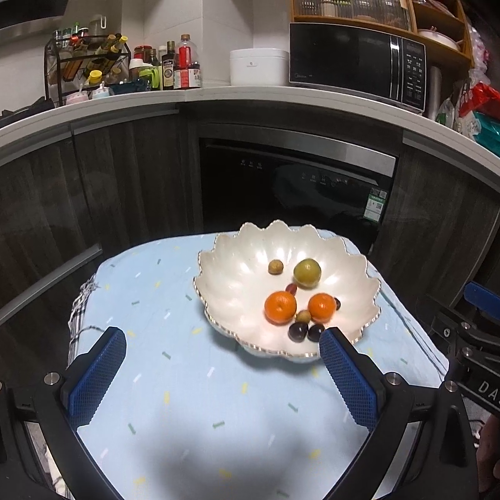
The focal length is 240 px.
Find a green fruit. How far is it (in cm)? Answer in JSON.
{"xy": [307, 271], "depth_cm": 36.6}
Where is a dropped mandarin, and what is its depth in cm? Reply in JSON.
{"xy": [279, 306], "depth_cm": 31.7}
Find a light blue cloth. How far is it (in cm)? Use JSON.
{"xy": [196, 417], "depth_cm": 22.9}
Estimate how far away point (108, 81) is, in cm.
64.8
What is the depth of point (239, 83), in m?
0.721
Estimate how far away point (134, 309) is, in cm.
36.1
